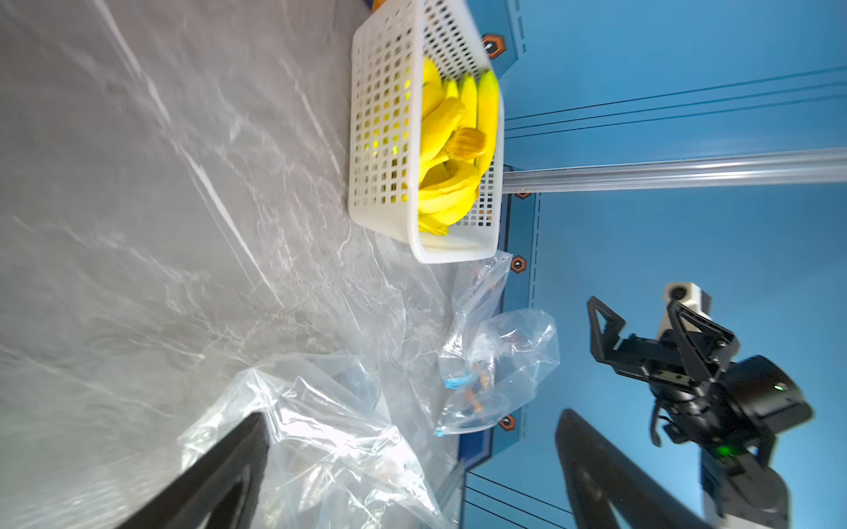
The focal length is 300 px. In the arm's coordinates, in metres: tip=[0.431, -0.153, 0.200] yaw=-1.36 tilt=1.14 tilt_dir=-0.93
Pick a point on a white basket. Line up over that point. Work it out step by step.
White basket: pixel (410, 30)
Going straight down, the gripper lands at: (141, 337)
Gap right in the image ≈ 0.157 m
Gap up in the image ≈ 0.221 m
Image right, in the arm's axes = (cos(yaw), sin(yaw)) = (cos(-1.36), sin(-1.36)) = (0.209, -0.978)
Image up, in the arm's axes = (-sin(yaw), cos(yaw)) = (0.978, 0.209)
Move = gap right · image right + gap up · image up = 0.157 · (0.209, -0.978) + 0.221 · (0.978, 0.209) = (0.249, -0.107) m
Goal = tip + move = (0.431, -0.153) + (0.249, -0.107) = (0.680, -0.260) m
Distance to move = √(0.249² + (-0.107)²) = 0.271 m
Lined up already (within 0.02 m)? 0.271 ≥ 0.02, so no
